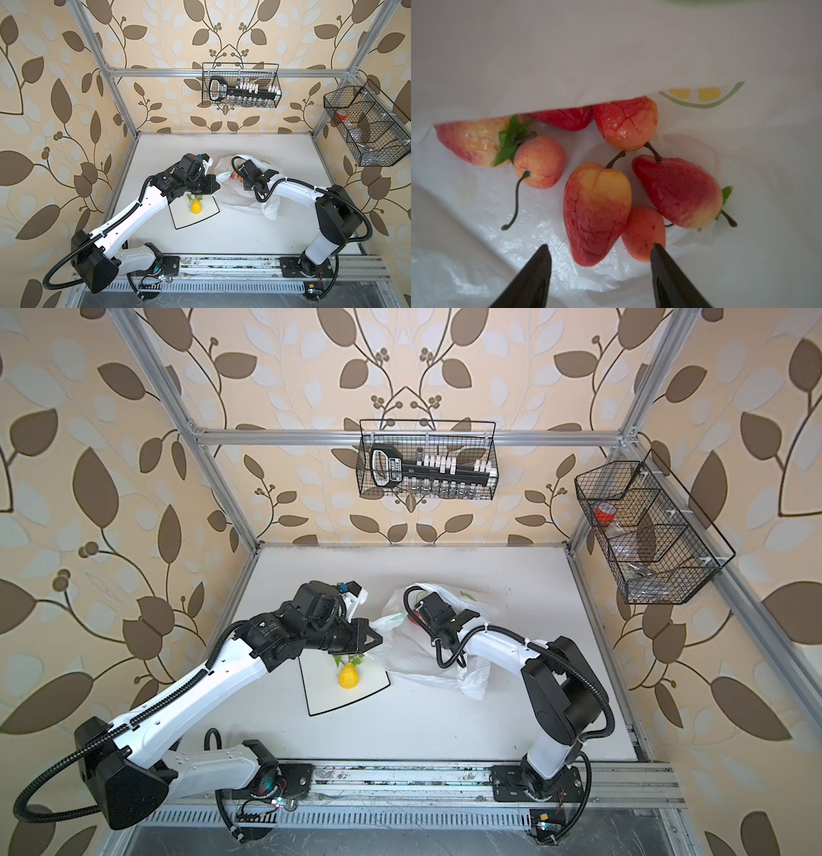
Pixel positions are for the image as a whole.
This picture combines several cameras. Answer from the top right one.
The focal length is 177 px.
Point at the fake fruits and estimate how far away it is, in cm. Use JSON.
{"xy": [596, 210], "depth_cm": 11.7}
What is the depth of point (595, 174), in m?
0.12
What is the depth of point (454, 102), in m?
0.16
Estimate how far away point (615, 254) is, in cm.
16.3
